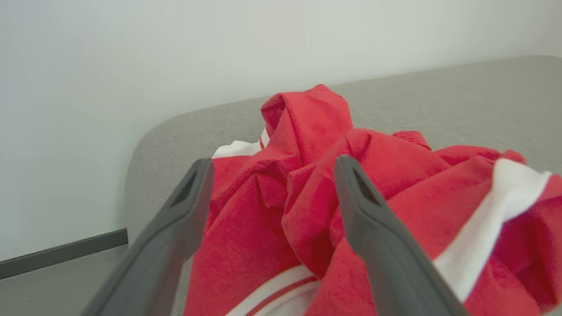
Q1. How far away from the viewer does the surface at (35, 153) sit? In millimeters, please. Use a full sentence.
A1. The depth of the surface at (35, 153) is 431 millimeters.

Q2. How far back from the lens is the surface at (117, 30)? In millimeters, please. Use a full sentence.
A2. The surface at (117, 30) is at a depth of 371 millimeters.

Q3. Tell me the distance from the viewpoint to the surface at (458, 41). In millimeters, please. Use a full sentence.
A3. Along the camera's viewing axis, the surface at (458, 41) is 656 millimeters out.

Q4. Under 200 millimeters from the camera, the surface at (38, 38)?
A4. Nope.

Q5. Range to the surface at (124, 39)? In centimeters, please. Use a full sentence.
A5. In camera coordinates, the surface at (124, 39) has a depth of 38.1 centimeters.

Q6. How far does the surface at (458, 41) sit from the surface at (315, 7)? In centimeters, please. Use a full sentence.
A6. The straight-line distance between the surface at (315, 7) and the surface at (458, 41) is 36.3 centimeters.

